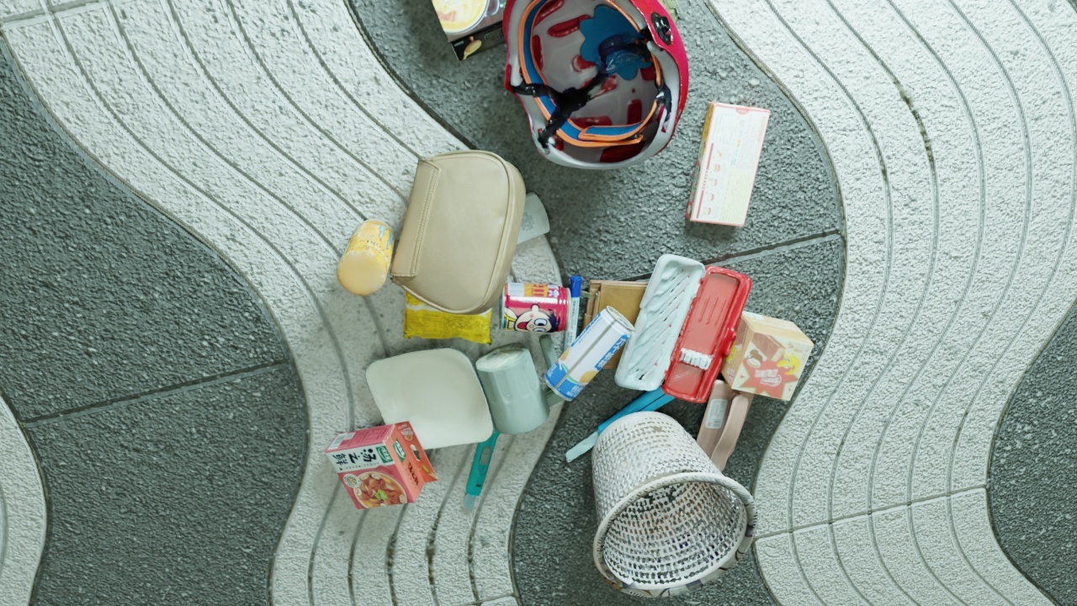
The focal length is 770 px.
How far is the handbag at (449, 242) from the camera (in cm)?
97.4
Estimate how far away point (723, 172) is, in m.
1.010
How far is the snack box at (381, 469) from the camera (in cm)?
112.6
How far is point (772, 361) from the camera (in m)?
1.069
